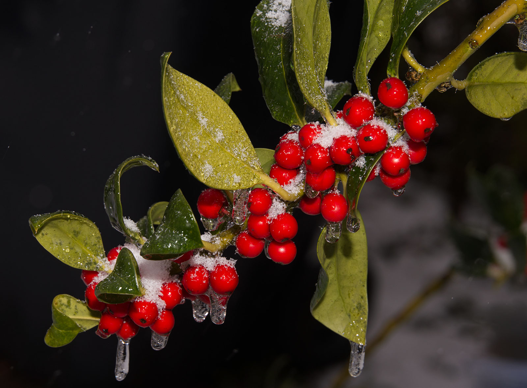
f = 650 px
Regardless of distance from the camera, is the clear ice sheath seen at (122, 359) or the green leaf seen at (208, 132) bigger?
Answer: Of the two objects, the clear ice sheath seen at (122, 359) and the green leaf seen at (208, 132), the larger is the green leaf.
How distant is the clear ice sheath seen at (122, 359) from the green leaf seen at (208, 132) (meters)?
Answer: The estimated distance from the clear ice sheath seen at (122, 359) to the green leaf seen at (208, 132) is 0.098 metres.
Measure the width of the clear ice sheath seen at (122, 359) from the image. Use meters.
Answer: The clear ice sheath seen at (122, 359) has a width of 0.005 metres.
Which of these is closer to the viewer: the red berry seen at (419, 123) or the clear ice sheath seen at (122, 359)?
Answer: Of the red berry seen at (419, 123) and the clear ice sheath seen at (122, 359), the one in front from the camera's view is the red berry.
